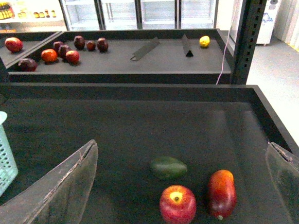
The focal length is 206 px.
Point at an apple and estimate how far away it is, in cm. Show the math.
Location: (178, 204)
Opposite edges: (159, 204), (196, 204)
Size in pixels = 196 - 159 = 37 px
True size ≈ 7.8 cm
Distance from the camera = focal length × true size / size in pixels = 206 × 7.8 / 37 = 43.4 cm
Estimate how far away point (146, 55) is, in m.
1.297
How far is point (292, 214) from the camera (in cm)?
8.2
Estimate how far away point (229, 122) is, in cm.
74.5
